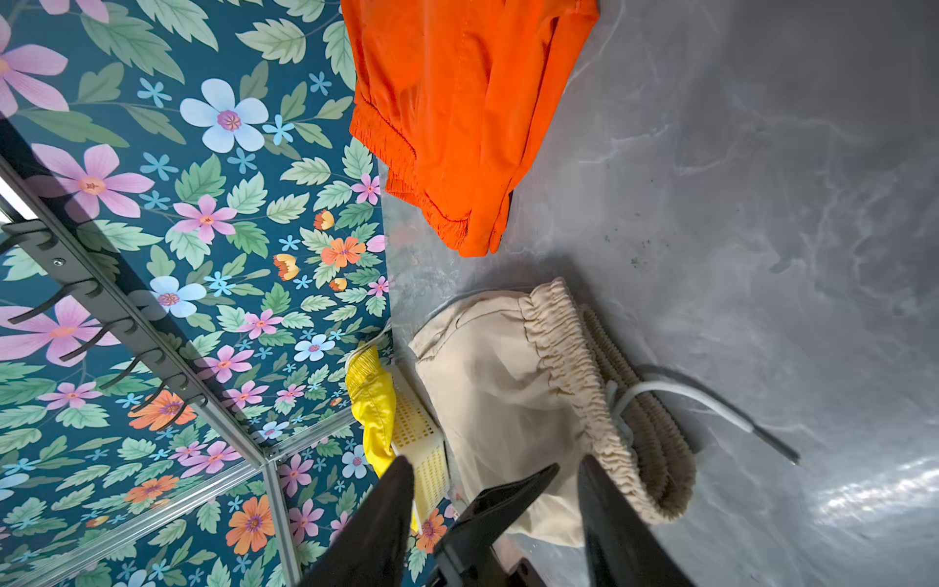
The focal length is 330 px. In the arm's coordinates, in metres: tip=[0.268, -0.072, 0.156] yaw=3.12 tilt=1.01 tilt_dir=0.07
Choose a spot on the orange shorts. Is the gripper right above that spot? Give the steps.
Orange shorts: at (464, 68)
Going straight down, the gripper lands at: (735, 307)
Gap right in the picture ≈ -0.178 m
Gap up in the picture ≈ 0.094 m
Picture right, in the arm's axes = (cos(yaw), sin(yaw)) = (cos(3.12), sin(3.12)) = (-1.000, 0.022)
Picture up, in the arm's axes = (-sin(yaw), cos(yaw)) = (-0.022, -1.000)
Move = gap right · picture right + gap up · picture up = -0.178 · (-1.000, 0.022) + 0.094 · (-0.022, -1.000) = (0.176, -0.098) m
Target = tip + move = (0.268, -0.072) + (0.176, -0.098) = (0.444, -0.170) m
Length of the move = √(0.176² + (-0.098)²) = 0.201 m
Lined up (within 0.02 m)? 0.201 ≥ 0.02, so no
